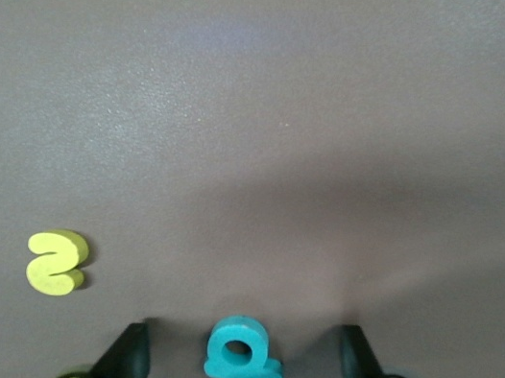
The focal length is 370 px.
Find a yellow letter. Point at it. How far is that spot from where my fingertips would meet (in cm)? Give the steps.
Where the fingertips would meet: pixel (248, 338), depth ≈ 16.4 cm
Yellow letter: pixel (52, 275), depth ≈ 14.1 cm
Forward = object depth - fingertip depth = 14.1 - 16.4 = -2.3 cm
Right of the fingertips ≈ -7.4 cm
Down from the fingertips ≈ -3.2 cm
Distance = √(forward² + right² + down²) = √((-2.3)² + (-7.4)² + (-3.2)²) = 8.4 cm
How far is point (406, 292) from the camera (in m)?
0.146
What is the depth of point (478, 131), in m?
0.137
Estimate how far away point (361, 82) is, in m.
0.136
